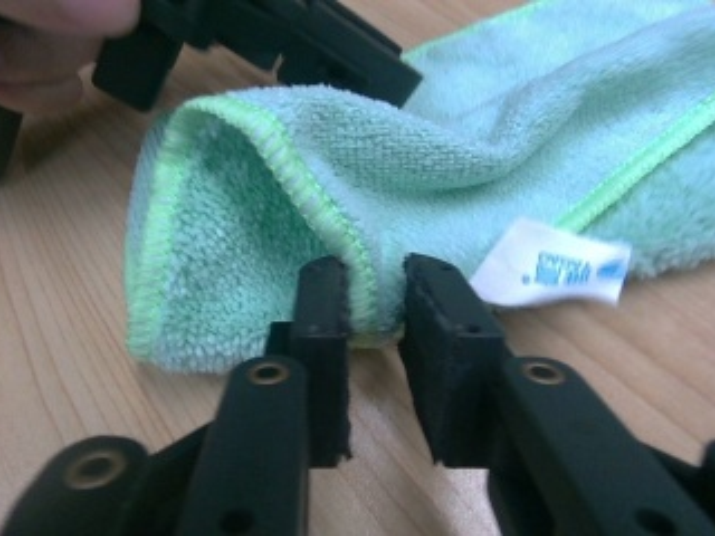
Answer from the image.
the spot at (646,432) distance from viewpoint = 11.3 centimetres
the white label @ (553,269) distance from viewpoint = 10.2 centimetres
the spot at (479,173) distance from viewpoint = 12.3 centimetres
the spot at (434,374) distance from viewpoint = 7.9 centimetres
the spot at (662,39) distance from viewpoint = 15.0 centimetres
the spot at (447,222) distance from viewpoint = 12.2 centimetres
